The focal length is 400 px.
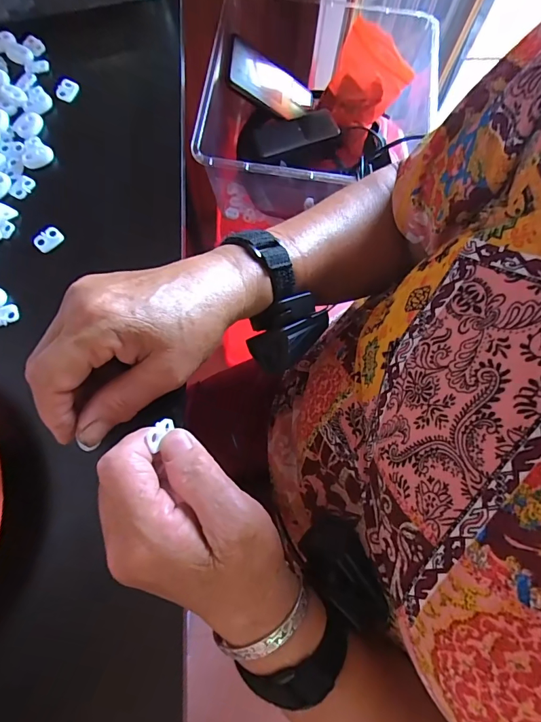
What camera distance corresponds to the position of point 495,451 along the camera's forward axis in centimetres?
16.8

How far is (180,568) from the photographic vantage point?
17.2cm

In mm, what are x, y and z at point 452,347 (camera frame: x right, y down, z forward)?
(84, -6, 187)

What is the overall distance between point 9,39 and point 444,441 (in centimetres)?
44.2

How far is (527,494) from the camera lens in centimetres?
15.3

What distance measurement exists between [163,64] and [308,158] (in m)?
0.30

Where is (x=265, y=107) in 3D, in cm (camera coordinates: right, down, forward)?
(-0.8, -37.9, 60.1)

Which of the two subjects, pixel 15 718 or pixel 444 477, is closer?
pixel 444 477

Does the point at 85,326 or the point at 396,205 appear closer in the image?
the point at 85,326

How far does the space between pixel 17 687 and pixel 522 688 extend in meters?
1.08

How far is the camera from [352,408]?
27.0cm

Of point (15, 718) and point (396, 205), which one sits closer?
point (396, 205)

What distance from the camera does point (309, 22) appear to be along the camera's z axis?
0.58 m

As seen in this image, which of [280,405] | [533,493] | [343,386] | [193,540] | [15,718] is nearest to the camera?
[533,493]

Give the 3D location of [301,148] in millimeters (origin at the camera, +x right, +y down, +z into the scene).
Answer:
(47, -323, 613)

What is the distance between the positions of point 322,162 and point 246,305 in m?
0.51

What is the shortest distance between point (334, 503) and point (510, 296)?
0.17 meters

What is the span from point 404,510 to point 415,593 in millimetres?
36

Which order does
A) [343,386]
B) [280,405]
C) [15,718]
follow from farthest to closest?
[15,718] → [280,405] → [343,386]

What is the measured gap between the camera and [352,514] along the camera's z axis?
0.26 m

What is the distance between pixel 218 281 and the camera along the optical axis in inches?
9.29

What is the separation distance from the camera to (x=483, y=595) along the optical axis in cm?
16.1

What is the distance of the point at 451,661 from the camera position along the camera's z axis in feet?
0.55
